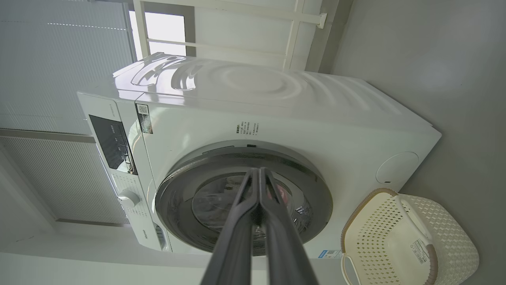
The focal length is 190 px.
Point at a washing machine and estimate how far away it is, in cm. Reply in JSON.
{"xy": [195, 119], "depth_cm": 40.7}
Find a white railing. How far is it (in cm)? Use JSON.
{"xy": [295, 16], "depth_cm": 99.5}
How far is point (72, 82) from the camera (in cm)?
120.7
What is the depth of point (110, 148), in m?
0.477
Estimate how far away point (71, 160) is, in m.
1.569
